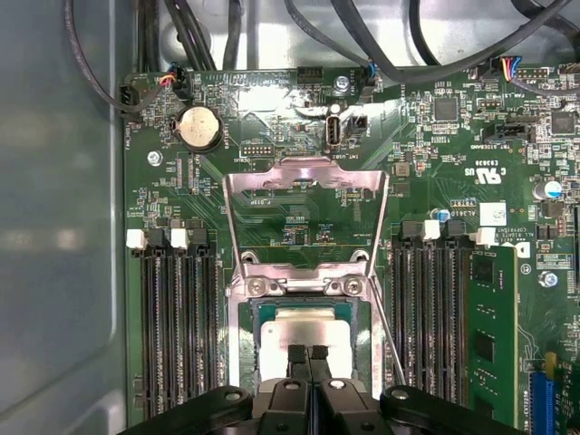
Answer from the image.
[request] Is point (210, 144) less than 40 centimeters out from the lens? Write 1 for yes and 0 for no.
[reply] 1
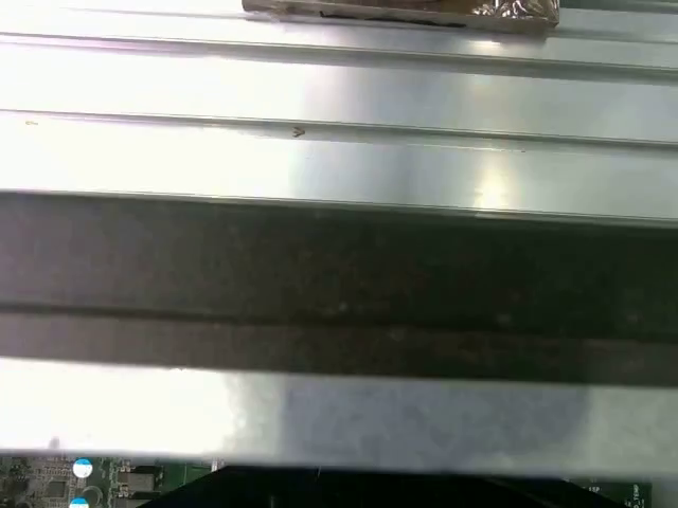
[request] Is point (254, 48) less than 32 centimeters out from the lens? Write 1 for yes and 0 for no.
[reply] 1
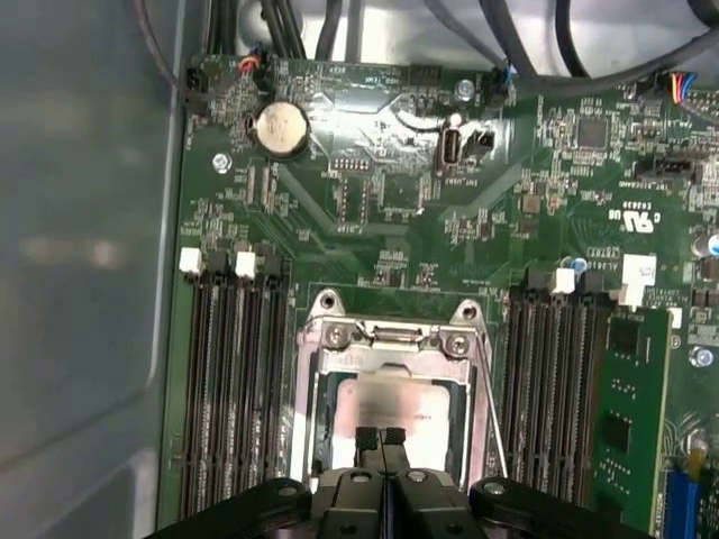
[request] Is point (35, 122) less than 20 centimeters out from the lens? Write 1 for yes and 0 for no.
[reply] 1
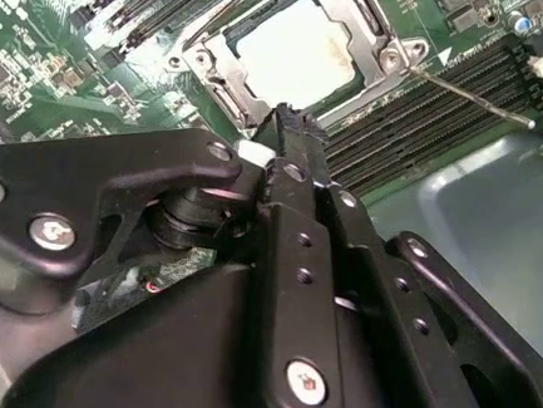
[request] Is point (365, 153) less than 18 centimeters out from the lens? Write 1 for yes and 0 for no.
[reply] 0
